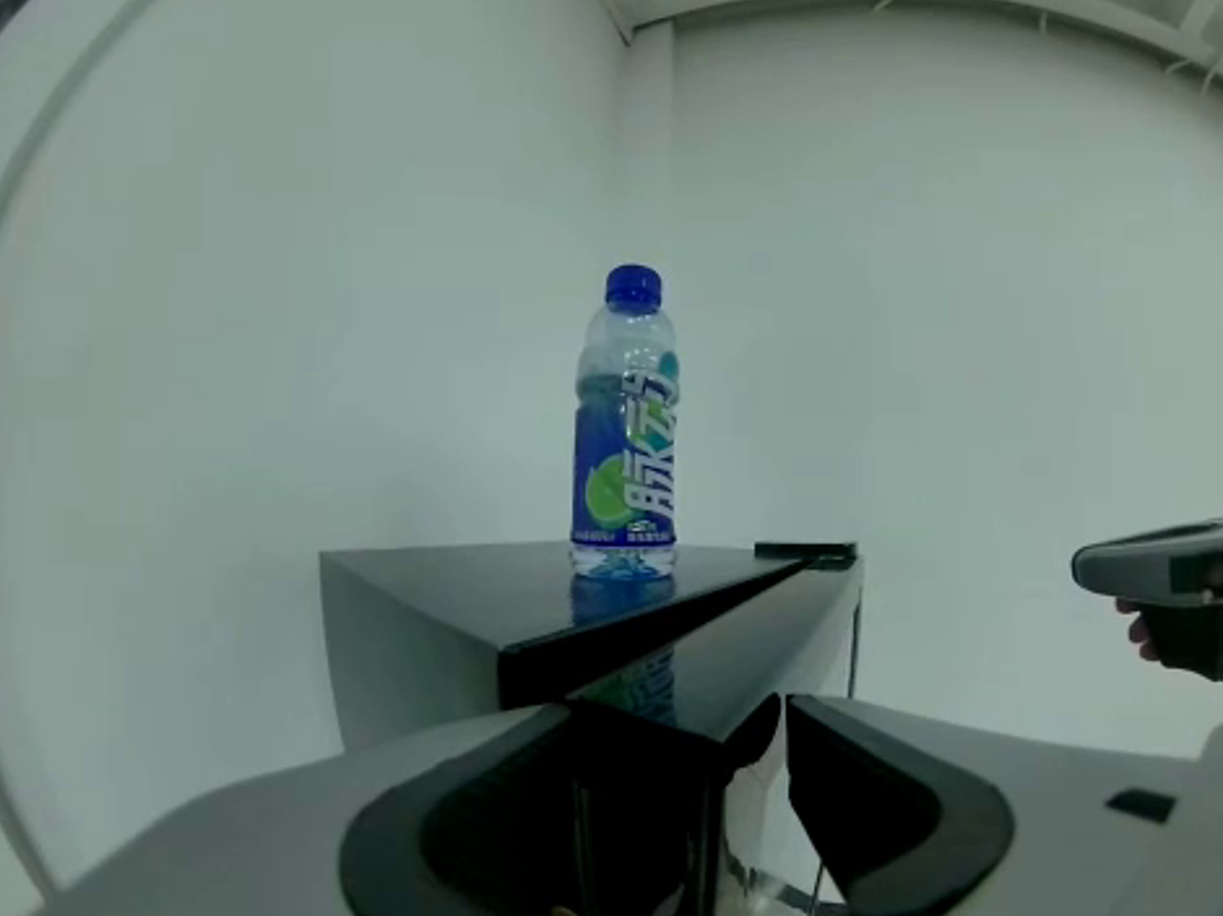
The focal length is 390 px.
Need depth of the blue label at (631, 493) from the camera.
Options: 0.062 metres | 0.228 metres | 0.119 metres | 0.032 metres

0.228 metres

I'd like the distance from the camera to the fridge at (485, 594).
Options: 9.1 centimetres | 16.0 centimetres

16.0 centimetres

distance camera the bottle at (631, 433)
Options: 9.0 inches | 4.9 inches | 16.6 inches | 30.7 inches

9.0 inches

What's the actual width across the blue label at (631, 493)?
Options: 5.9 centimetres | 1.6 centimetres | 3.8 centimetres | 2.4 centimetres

5.9 centimetres

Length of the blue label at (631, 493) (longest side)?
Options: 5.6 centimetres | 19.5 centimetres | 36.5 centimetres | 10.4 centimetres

10.4 centimetres

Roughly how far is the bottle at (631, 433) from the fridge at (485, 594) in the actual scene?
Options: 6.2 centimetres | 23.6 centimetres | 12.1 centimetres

12.1 centimetres

